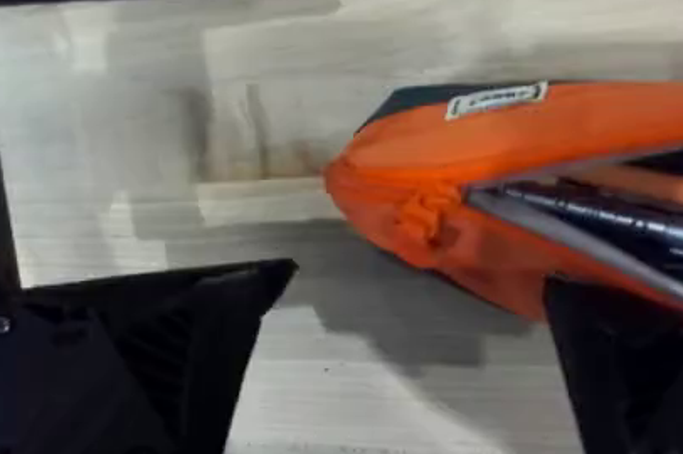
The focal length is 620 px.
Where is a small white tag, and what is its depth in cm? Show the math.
Location: (525, 93)
Endpoints: (448, 109), (546, 88)
Size in pixels = sqrt((546 - 448)^2 + (109 - 88)^2) = 100 px
Physical size: about 3.7 cm
Distance = focal length * physical size / size in pixels = 620 * 3.7 / 100 = 22.9 cm
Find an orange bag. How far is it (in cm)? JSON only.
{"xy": [455, 137], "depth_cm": 21.0}
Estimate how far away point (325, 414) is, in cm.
31.2
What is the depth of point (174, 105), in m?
0.306
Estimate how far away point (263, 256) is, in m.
0.307
